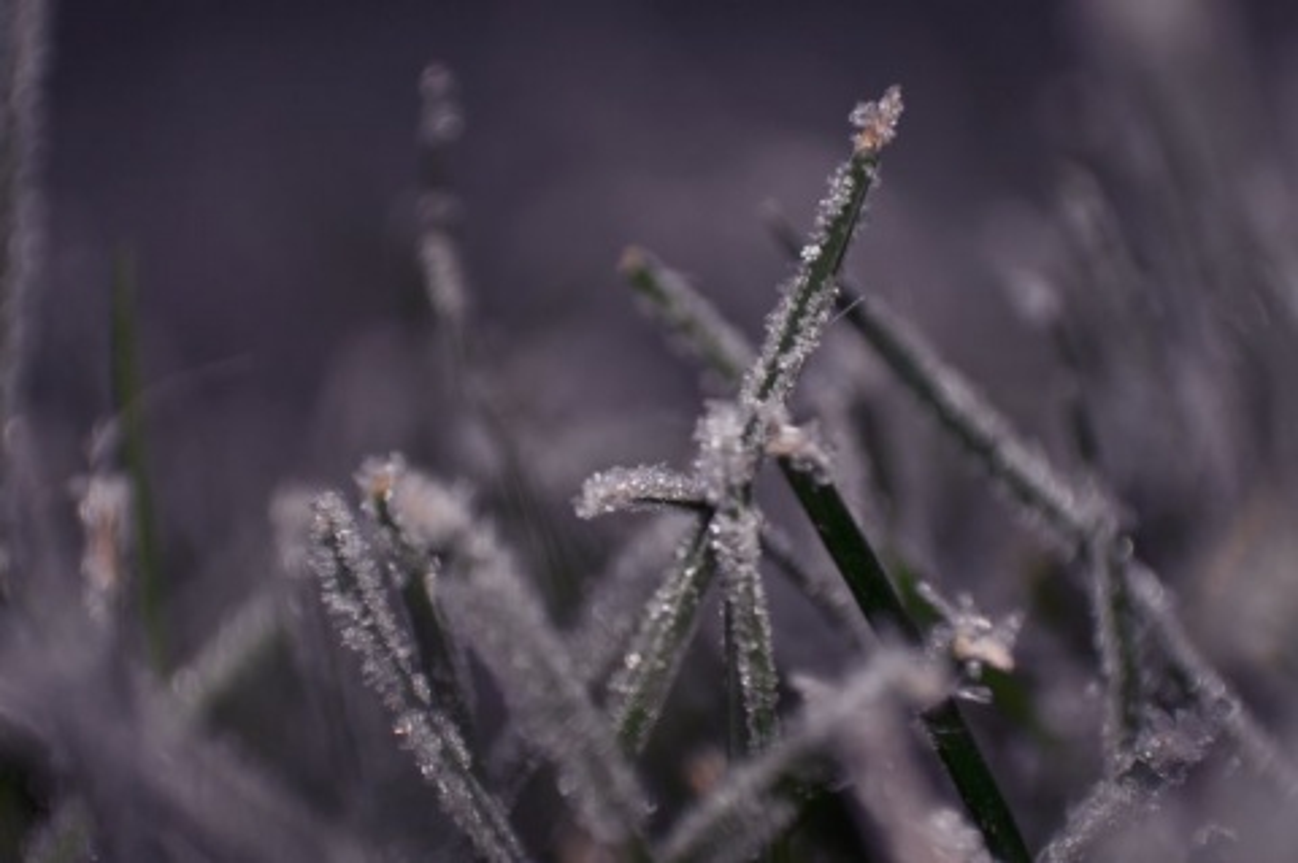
straight-line distance the green grass blade at pixel [412, 588] to the thin grass stalk at pixel [139, 461] = 1.4 inches
farther one between the green grass blade at pixel [412, 588] and the thin grass stalk at pixel [139, 461] = the thin grass stalk
